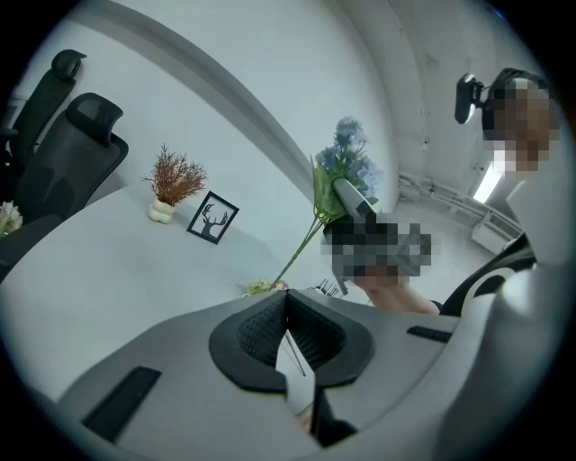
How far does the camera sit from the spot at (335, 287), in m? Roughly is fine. Estimated at 2.37 meters.
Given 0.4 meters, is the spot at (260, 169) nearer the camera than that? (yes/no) No.
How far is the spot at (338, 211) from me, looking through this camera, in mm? Maybe 215 millimeters.
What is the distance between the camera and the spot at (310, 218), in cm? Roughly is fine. That's 139 centimeters.
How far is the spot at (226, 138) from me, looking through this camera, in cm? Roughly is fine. Around 70 centimeters.
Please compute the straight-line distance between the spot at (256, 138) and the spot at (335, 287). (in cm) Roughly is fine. My estimate is 260 centimeters.
